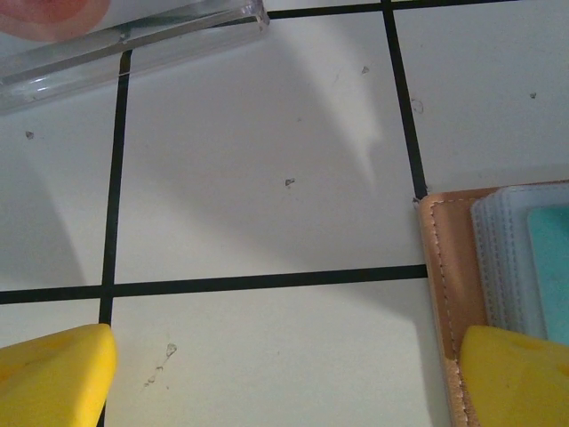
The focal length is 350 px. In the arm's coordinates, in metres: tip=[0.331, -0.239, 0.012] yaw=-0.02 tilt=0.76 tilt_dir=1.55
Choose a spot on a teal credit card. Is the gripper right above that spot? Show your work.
Teal credit card: at (548, 222)
Where the gripper would land: (287, 342)
Error right in the picture ~ 0.071 m
Error up in the picture ~ 0.031 m
Picture right, in the arm's axes = (cos(yaw), sin(yaw)) = (cos(-0.02), sin(-0.02)) = (1.000, -0.020)
Picture up, in the arm's axes = (-sin(yaw), cos(yaw)) = (0.020, 1.000)
Move = error right * picture right + error up * picture up = 0.071 * (1.000, -0.020) + 0.031 * (0.020, 1.000) = (0.072, 0.030) m
New position = tip + move = (0.331, -0.239) + (0.072, 0.030) = (0.403, -0.209) m
Length of the move = sqrt(0.072**2 + 0.030**2) = 0.078 m
Lined up (within 0.02 m)? 0.078 >= 0.02, so no
